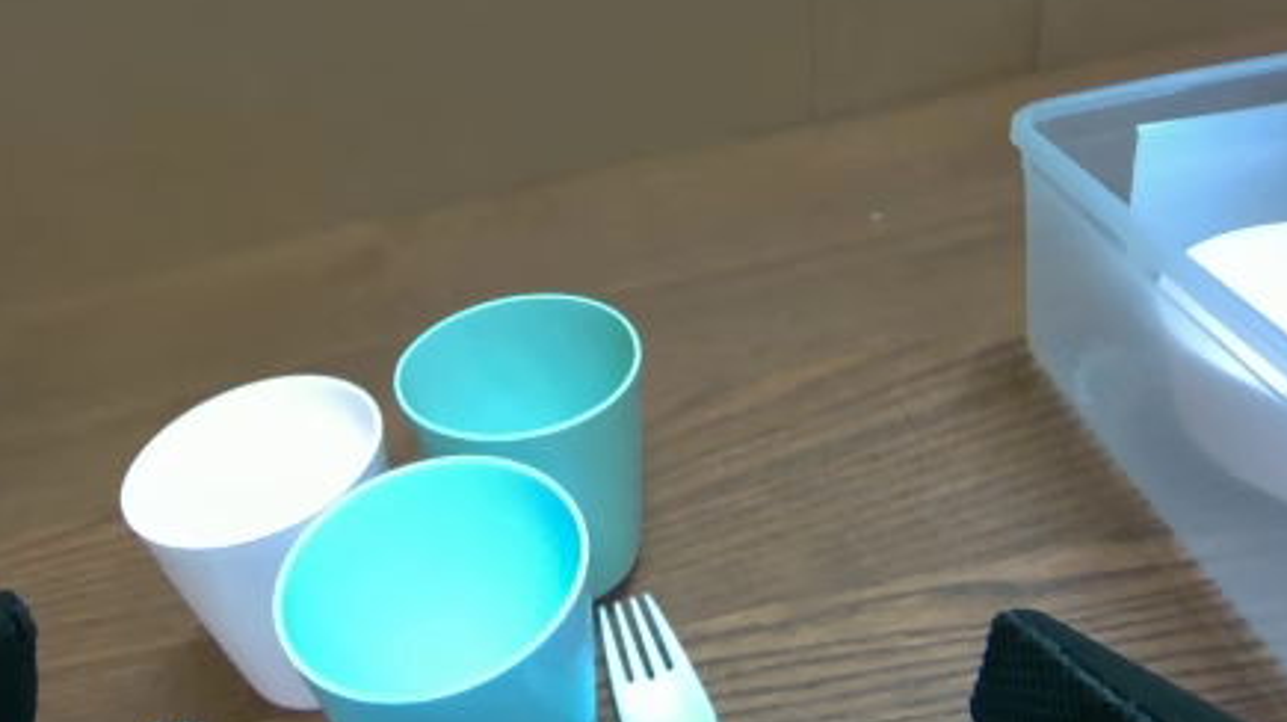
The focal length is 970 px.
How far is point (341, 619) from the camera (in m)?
0.25
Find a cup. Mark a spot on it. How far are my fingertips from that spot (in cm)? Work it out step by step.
Where the fingertips would meet: pixel (505, 642), depth ≈ 9.5 cm
Cup: pixel (247, 466), depth ≈ 30.2 cm
Ahead = object depth − fingertip depth = 30.2 − 9.5 = 20.7 cm
Right of the fingertips ≈ -8.3 cm
Down from the fingertips ≈ 1.8 cm
Straight-line distance = √(ahead² + right² + down²) = √(20.7² + (-8.3)² + 1.8²) = 22.4 cm
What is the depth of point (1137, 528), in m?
0.30
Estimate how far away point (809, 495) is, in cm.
33.7
